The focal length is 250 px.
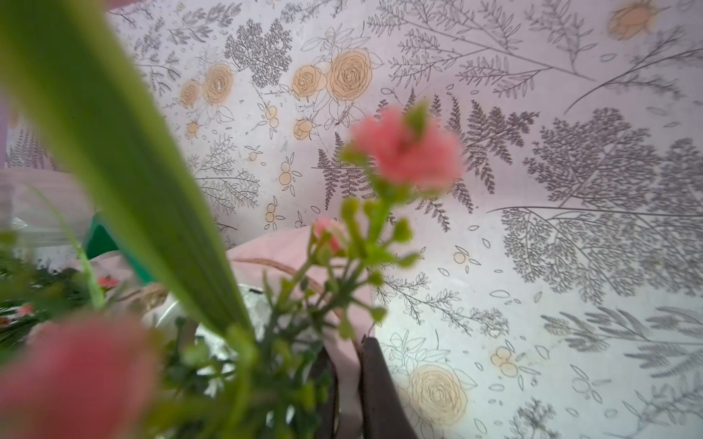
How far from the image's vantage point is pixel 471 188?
0.17 metres

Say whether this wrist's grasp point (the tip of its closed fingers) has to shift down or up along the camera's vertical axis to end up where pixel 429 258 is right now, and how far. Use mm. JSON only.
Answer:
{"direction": "up", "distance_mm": 21}

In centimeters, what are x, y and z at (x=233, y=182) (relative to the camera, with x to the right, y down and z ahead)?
(-11.4, -3.0, 24.7)

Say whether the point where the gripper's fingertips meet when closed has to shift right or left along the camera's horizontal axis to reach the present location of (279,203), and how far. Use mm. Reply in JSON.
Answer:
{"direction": "left", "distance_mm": 63}

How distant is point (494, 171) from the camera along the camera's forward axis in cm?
16.7

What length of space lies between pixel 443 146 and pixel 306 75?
0.439 ft

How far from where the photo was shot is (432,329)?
0.18 metres

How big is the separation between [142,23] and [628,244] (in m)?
0.51

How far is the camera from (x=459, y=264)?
17.3cm

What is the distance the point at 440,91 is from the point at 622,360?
190 millimetres

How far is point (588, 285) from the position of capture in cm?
14.8

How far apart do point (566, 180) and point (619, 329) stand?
0.09 meters

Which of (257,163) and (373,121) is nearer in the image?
(373,121)

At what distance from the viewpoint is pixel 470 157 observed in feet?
0.56

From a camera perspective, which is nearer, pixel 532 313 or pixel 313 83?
pixel 532 313

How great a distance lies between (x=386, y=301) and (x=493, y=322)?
0.07m

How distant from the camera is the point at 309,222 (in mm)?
215

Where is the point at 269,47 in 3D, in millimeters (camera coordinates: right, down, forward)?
(-75, -150, 236)

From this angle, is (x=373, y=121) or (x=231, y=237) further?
(x=231, y=237)

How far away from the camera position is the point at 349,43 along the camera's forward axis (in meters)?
0.21

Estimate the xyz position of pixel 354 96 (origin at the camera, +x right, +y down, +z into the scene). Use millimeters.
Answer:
(6, -91, 204)

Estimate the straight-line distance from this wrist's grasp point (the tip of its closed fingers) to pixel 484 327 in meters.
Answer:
0.12

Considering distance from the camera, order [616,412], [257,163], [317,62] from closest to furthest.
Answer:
[616,412], [317,62], [257,163]

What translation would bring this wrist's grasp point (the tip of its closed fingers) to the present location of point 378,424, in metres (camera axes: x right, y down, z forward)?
(0.007, -0.004, -0.036)

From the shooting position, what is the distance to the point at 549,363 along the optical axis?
0.504 ft

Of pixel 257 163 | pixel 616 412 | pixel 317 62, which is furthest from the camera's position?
pixel 257 163
